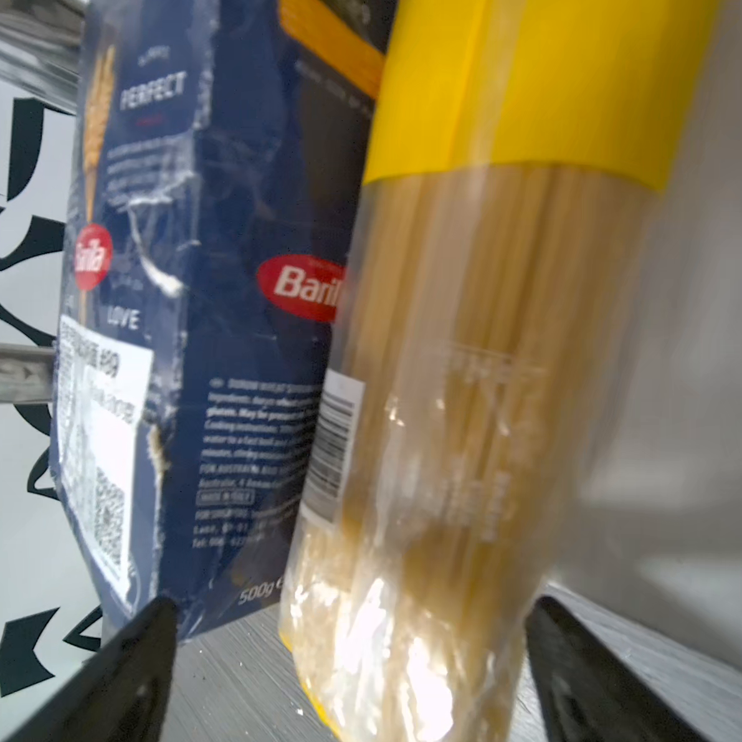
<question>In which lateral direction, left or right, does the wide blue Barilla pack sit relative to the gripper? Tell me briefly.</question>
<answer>Looks like left.</answer>
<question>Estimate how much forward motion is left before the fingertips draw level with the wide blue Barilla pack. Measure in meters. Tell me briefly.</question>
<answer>Around 0.05 meters to go.</answer>
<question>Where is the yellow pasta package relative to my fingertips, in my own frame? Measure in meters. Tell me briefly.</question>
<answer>0.03 meters right, 0.09 meters up and 0.02 meters forward, gripper frame.</answer>
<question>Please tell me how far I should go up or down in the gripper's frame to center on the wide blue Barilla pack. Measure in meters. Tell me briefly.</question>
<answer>I'd say 0.10 meters up.</answer>
